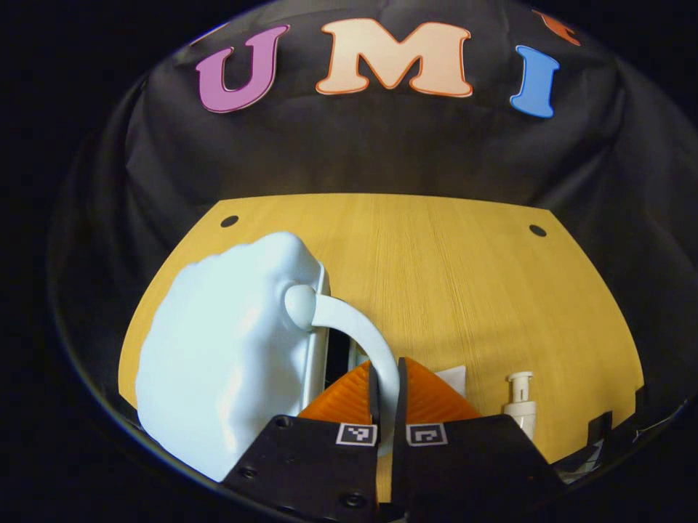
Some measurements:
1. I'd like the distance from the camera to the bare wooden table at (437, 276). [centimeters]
34.1 centimeters
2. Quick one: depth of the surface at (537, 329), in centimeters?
24.2 centimeters
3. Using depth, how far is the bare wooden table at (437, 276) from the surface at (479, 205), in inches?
12.2 inches
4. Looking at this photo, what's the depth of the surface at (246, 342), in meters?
0.114 meters
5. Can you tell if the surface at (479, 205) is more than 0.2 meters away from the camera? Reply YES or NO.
YES
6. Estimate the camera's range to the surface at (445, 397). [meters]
0.085 meters
